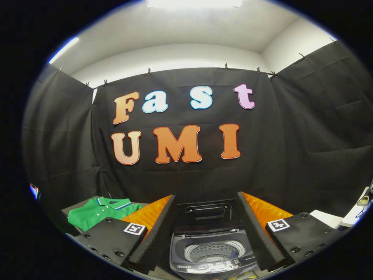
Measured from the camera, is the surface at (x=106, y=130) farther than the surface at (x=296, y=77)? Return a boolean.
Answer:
true
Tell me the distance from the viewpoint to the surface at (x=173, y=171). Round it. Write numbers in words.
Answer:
one hundred three centimetres
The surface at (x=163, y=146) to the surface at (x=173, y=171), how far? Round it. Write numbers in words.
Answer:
twenty-five centimetres
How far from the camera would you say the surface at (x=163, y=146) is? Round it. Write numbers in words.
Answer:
one hundred six centimetres
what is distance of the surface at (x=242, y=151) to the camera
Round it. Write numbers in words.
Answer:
ninety-seven centimetres
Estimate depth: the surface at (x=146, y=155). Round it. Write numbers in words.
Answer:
one hundred eight centimetres
